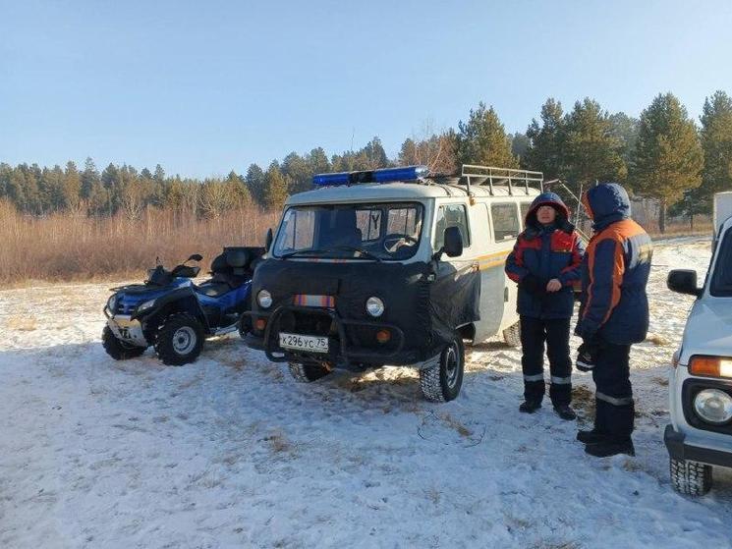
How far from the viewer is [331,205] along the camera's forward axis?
5.87 m

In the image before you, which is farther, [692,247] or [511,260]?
[692,247]

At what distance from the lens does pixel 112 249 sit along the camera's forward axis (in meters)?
24.9

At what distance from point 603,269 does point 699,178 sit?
4016 centimetres

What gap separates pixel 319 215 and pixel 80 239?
76.2 feet

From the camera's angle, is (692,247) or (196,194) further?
(196,194)

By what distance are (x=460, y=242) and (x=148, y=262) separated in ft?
75.5

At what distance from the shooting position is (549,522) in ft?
11.3

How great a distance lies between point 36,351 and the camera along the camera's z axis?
8708 mm

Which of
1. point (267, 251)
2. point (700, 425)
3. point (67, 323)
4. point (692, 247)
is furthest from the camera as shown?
point (692, 247)

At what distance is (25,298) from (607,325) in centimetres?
1705

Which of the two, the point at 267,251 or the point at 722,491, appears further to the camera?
the point at 267,251

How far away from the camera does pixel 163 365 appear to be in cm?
754

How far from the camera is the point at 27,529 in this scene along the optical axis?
141 inches

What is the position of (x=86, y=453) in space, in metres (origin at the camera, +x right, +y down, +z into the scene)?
(-2.49, 1.60, 4.76)

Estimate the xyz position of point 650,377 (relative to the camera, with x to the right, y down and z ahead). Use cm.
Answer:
(334, 121, 624)

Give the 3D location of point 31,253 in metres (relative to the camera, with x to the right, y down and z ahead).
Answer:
(-14.60, -0.90, 23.31)

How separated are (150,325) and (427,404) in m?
4.24

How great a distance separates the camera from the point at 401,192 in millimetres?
5476

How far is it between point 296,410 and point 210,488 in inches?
67.0

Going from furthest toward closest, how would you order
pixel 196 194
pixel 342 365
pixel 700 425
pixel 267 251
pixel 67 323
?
pixel 196 194
pixel 67 323
pixel 267 251
pixel 342 365
pixel 700 425

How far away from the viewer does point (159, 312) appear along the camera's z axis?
24.9 feet

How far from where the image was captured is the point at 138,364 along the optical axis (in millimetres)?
7675
